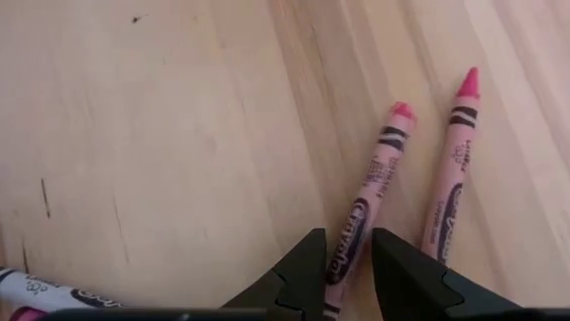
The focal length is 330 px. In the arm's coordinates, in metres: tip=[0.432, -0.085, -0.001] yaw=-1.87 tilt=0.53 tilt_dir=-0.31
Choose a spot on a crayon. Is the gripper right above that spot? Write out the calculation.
Crayon: at (460, 131)
Going straight down, the gripper lands at: (354, 239)
Error right in the image ~ 0.038 m
Error up in the image ~ 0.038 m
Image right, in the arm's axes = (cos(yaw), sin(yaw)) = (cos(-1.87), sin(-1.87)) = (-0.295, -0.956)
Image up, in the arm's axes = (-sin(yaw), cos(yaw)) = (0.956, -0.295)
Move = error right * image right + error up * image up = 0.038 * (-0.295, -0.956) + 0.038 * (0.956, -0.295) = (0.025, -0.048) m
New position = tip + move = (0.432, -0.085) + (0.025, -0.048) = (0.457, -0.133) m
Length of the move = sqrt(0.025**2 + (-0.048)**2) = 0.054 m
Lined up (within 0.02 m)? 0.054 >= 0.02, so no
